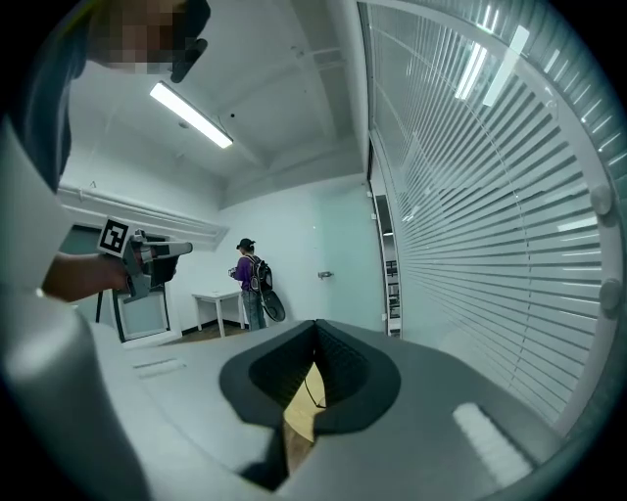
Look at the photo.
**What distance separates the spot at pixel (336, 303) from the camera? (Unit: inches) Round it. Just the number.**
78

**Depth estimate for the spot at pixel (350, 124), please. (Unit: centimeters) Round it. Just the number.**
202

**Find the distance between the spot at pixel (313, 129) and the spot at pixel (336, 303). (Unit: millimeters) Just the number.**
2854

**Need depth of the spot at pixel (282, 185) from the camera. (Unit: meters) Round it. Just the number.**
2.48

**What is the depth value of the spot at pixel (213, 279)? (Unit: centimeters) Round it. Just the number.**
275

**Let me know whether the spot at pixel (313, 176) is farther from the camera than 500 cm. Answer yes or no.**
no

